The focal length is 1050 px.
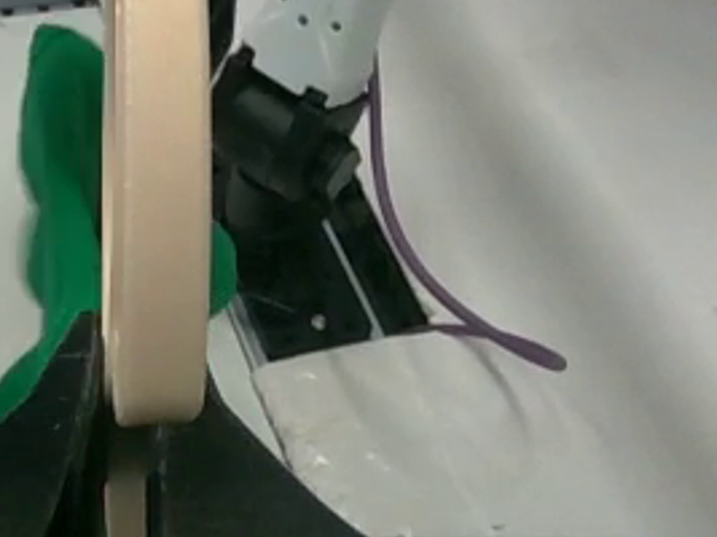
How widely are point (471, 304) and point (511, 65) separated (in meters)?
0.252

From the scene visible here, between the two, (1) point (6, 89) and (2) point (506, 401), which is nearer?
(2) point (506, 401)

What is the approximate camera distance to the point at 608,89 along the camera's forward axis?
0.875 meters

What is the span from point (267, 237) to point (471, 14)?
34.5 cm

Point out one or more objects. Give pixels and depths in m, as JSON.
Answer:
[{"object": "hook", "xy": [159, 95], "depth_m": 0.082}]

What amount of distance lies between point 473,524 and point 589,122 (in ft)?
1.202

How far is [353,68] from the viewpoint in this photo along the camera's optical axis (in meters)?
0.563

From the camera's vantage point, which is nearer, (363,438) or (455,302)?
(363,438)

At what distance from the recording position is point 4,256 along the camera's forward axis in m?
0.647

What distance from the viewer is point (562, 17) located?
36.30 inches

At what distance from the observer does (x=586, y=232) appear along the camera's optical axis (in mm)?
771

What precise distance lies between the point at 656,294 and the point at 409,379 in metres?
0.200

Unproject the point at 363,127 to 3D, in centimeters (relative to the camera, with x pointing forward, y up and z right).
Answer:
(78.4, 10.5, 0.2)

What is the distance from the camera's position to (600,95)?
2.855ft

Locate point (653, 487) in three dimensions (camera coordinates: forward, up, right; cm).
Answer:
(65.5, -12.7, 16.9)

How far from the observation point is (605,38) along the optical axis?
91.8cm

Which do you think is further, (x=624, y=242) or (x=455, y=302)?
(x=624, y=242)

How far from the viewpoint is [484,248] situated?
2.424 ft
